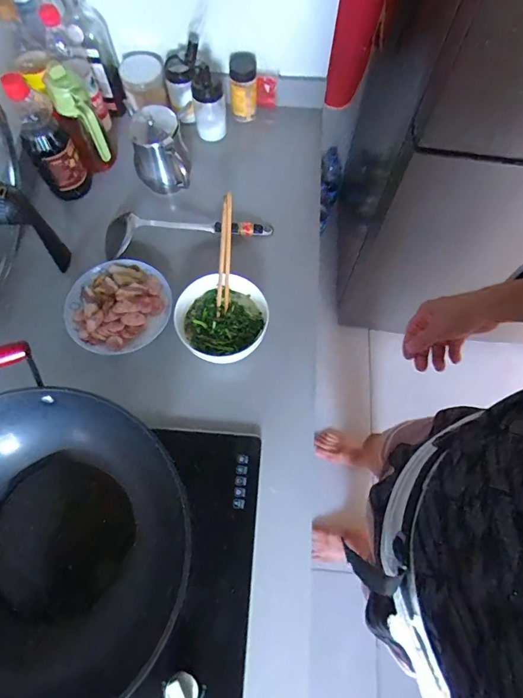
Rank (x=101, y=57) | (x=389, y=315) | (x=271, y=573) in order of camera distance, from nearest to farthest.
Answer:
(x=101, y=57)
(x=271, y=573)
(x=389, y=315)

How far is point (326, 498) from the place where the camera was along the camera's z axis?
49.33 inches

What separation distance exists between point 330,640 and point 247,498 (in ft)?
2.394

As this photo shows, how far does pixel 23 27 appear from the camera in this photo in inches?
26.44

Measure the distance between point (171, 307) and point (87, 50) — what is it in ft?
1.586

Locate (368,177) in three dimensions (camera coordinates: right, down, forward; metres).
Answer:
(0.341, -0.548, 1.279)

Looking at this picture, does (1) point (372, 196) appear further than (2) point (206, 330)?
Yes

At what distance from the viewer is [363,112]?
100.3 cm

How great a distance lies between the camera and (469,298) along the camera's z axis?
524mm

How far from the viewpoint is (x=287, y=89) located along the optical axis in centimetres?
82.2

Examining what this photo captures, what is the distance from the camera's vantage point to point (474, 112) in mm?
621

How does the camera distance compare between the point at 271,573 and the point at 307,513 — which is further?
the point at 307,513

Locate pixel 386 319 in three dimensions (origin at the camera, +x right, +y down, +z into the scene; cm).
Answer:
(45.5, -10.9, 146.2)

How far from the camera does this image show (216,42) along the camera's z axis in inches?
39.89

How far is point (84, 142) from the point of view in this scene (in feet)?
2.399

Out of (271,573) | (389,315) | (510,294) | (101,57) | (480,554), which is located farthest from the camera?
(389,315)

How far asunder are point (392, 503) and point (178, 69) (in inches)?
32.22

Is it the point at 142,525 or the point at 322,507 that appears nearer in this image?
the point at 142,525

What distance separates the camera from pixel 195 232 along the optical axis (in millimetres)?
734

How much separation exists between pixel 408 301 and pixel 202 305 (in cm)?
92.4

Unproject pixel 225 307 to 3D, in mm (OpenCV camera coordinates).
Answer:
(-60, -68, 661)

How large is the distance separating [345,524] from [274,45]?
1302mm

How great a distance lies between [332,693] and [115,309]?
1.032m
